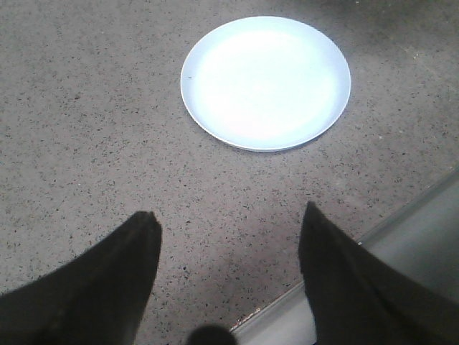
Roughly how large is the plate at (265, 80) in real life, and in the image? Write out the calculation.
True span ≈ 18.1 cm
Opposite edges: (181, 83), (350, 83)
Span in pixels = 350 - 181 = 169 px
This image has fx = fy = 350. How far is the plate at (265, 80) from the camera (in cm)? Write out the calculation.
Distance from the camera = focal length * true span / span in pixels = 350 * 18.1 / 169 = 37.5 cm
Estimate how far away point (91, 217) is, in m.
0.335
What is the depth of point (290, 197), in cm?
33.5
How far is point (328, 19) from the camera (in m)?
0.446
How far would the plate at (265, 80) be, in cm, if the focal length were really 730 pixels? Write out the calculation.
Distance from the camera = focal length * true span / span in pixels = 730 * 18.1 / 169 = 78.2 cm
